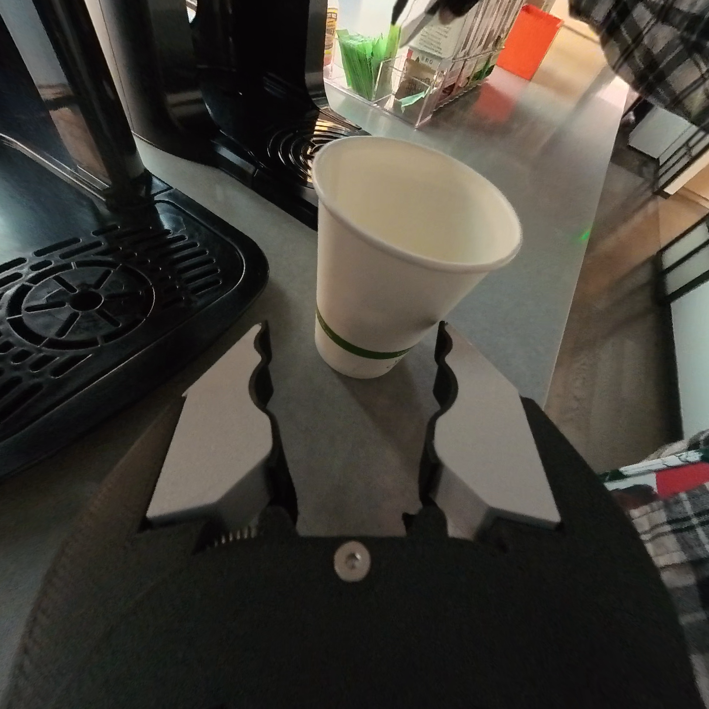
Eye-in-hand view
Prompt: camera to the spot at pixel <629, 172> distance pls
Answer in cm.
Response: I'd say 430.3 cm.

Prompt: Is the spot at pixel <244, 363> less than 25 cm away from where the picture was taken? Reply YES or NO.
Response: YES

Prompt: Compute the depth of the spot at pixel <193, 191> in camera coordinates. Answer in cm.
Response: Around 25.5 cm.

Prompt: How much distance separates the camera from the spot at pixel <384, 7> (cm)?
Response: It's roughly 42.6 cm from the lens.

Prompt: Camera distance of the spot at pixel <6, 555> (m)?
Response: 0.115 m from the camera.

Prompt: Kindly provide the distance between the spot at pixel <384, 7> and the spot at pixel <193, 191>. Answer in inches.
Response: They're about 17.2 in apart.

